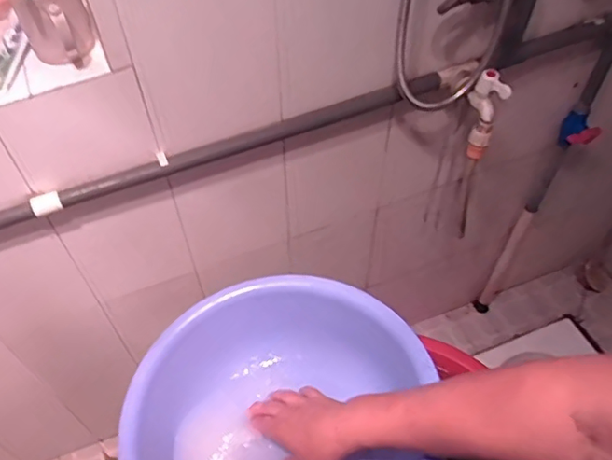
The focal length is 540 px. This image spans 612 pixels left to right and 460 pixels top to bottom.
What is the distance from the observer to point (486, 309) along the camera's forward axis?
1668mm

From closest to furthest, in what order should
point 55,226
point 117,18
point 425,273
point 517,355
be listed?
point 117,18
point 55,226
point 425,273
point 517,355

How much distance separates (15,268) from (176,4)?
50.5 cm

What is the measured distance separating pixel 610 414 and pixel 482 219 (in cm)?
107.2

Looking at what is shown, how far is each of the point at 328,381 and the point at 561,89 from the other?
770 mm

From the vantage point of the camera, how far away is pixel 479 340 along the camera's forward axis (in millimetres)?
1639

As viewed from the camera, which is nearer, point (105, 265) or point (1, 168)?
point (1, 168)

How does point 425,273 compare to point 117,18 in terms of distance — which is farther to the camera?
point 425,273

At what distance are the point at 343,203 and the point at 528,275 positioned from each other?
791mm

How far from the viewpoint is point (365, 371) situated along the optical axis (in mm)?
669

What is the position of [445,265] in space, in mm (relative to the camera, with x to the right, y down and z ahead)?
(355, 97, 1462)

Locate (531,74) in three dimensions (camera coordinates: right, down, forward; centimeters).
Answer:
(40.1, -27.6, 108.0)

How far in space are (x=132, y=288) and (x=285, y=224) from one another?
12.82 inches

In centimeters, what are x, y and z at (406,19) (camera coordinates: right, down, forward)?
(13.3, -28.8, 81.1)

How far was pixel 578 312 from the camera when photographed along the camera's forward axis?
65.92 inches

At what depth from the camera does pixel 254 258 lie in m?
1.119

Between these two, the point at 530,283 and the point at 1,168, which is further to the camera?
the point at 530,283

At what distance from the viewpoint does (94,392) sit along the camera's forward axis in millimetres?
1240

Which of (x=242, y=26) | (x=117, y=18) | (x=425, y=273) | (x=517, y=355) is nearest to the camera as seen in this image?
(x=117, y=18)

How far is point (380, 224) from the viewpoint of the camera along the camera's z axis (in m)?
1.204

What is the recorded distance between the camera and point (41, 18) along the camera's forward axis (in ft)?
2.174

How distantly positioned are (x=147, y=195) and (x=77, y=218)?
0.119 metres

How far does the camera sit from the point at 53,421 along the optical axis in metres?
1.288
